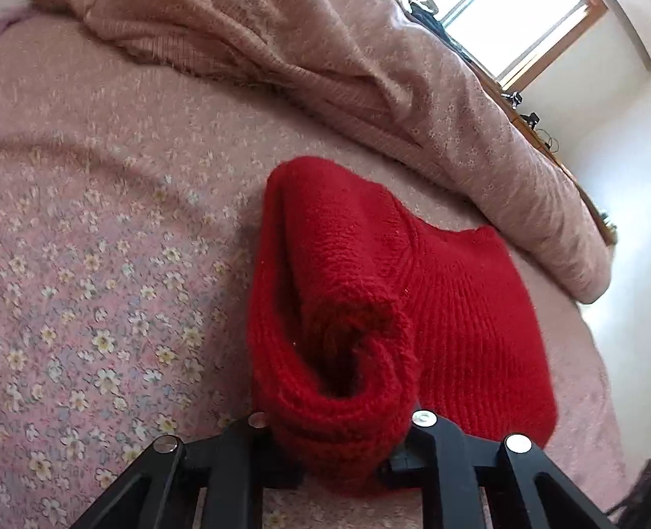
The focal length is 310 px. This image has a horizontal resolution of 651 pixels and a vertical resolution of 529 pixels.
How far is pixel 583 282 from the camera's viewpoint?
59.7 centimetres

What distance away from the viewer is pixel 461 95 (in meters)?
0.33

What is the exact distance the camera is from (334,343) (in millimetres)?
90

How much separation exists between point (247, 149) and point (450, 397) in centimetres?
25.4

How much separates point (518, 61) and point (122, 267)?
287.8 centimetres

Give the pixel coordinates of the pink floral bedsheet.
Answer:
[64,254]

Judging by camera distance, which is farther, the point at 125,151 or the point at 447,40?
the point at 447,40

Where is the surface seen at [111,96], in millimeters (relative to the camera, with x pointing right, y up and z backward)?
(-204, 160, -210)

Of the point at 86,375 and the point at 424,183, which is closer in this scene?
the point at 86,375

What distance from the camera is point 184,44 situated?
0.855 feet

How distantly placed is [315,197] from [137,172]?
0.448 feet

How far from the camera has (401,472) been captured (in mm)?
64

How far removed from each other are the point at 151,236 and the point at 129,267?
2.7 centimetres

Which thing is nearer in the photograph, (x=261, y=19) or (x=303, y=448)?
(x=303, y=448)

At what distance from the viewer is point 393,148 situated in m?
0.38

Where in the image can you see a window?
[495,5]

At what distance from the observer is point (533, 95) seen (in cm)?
186.6

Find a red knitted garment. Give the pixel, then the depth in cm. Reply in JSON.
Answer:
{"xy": [337, 305], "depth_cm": 8.9}

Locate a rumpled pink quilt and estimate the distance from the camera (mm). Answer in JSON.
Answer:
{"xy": [342, 51], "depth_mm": 280}

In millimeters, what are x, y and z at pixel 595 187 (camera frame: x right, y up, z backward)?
(2064, 638, -1675)

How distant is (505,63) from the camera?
1847 mm
